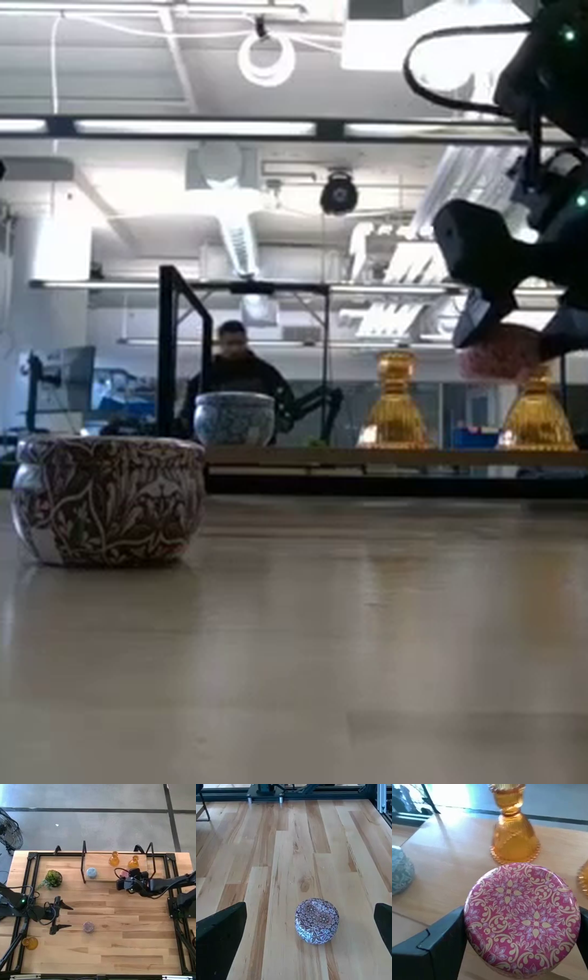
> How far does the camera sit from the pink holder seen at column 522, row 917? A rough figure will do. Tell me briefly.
About 8 centimeters from the camera.
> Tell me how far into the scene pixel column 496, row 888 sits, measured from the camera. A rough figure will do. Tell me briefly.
It's about 9 centimeters away.
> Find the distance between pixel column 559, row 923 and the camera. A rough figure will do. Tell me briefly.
Pixel column 559, row 923 sits about 8 centimeters away.
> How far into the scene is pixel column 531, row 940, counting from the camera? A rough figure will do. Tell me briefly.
It's about 8 centimeters away.
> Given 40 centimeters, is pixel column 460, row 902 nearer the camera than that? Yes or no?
Yes.
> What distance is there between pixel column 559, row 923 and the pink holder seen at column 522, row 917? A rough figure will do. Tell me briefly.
About 2 centimeters apart.
